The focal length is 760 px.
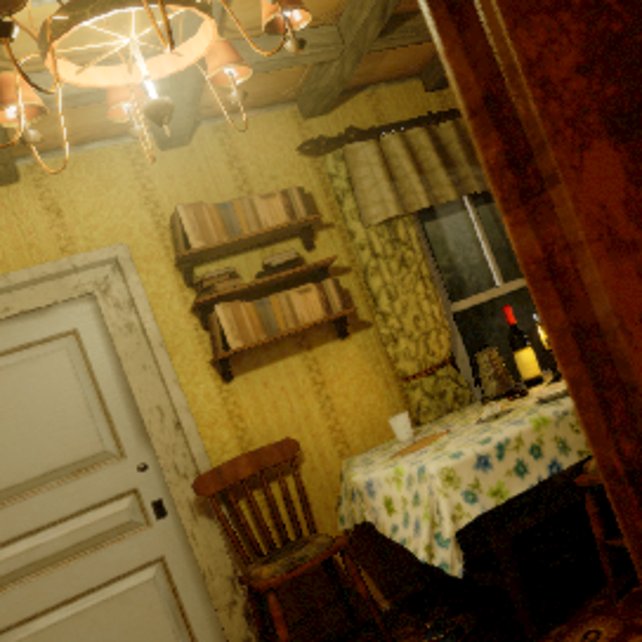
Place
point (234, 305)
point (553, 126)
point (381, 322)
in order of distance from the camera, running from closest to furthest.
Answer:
point (553, 126)
point (234, 305)
point (381, 322)

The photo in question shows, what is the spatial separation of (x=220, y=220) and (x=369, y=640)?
2287mm

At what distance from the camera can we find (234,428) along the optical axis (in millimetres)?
4202

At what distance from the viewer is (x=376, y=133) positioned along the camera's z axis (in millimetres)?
4421

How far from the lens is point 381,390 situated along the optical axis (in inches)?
174

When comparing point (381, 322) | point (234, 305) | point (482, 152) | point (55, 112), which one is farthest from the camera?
point (381, 322)

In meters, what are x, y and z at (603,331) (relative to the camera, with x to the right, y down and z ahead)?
(0.22, 0.01, 0.57)

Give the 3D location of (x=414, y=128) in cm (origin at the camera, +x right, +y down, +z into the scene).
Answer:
(57, -116, 449)

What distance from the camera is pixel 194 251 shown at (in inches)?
158

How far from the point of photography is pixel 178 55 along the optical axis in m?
2.43

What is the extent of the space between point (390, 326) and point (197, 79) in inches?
65.3

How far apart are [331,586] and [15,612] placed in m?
1.50

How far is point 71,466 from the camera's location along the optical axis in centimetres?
405

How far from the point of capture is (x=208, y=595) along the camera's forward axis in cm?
409

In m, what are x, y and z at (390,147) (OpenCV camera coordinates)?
(0.43, -1.02, 4.44)

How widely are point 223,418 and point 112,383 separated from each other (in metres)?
0.58

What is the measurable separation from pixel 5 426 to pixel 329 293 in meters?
1.68

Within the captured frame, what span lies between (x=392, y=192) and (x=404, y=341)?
2.86ft

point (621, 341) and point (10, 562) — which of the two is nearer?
point (621, 341)

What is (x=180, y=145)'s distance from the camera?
4.34 meters

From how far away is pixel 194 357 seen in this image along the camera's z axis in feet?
13.8

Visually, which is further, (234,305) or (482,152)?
(234,305)

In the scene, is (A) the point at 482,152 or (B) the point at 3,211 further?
(B) the point at 3,211
